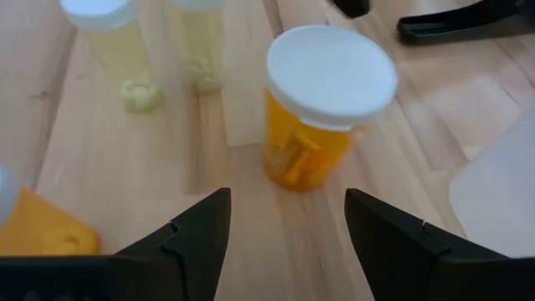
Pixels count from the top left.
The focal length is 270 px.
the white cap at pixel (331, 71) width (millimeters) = 43
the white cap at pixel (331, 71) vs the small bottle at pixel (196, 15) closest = white cap
